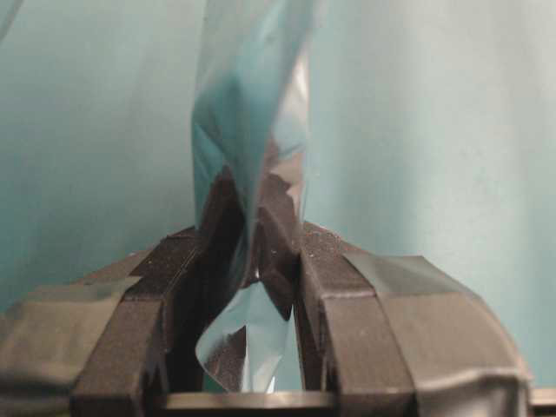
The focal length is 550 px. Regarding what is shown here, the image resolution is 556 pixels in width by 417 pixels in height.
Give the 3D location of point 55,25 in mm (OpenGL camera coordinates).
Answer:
(-91, 76, -235)

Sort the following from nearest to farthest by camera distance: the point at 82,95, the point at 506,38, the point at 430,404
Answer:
the point at 430,404, the point at 82,95, the point at 506,38

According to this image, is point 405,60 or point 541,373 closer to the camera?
point 541,373

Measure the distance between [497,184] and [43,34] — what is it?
194 mm

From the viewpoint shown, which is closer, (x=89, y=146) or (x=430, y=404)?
(x=430, y=404)

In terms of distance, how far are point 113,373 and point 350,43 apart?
0.21 m

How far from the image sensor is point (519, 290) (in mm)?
185

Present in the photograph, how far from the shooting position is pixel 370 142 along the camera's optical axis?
21.5 cm

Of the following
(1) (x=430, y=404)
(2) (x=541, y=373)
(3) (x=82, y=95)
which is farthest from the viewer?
(3) (x=82, y=95)

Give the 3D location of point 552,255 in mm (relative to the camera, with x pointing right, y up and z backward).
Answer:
(100, -18, -194)

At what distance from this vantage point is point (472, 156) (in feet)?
0.71

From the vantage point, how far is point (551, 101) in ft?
0.78

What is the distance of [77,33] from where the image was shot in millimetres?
233

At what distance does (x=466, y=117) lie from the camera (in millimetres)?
227

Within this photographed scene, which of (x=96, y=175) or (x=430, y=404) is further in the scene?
(x=96, y=175)

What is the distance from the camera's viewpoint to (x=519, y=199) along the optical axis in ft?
0.68

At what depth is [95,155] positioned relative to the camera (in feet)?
0.65

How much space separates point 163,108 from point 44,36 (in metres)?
0.06

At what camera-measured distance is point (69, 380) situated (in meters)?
0.07

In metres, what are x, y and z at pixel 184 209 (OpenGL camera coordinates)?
(-0.028, -0.002, -0.190)

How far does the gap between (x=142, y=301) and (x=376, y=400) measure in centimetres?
3.8

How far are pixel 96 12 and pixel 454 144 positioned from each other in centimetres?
16.3

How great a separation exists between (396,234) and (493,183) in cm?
4.7
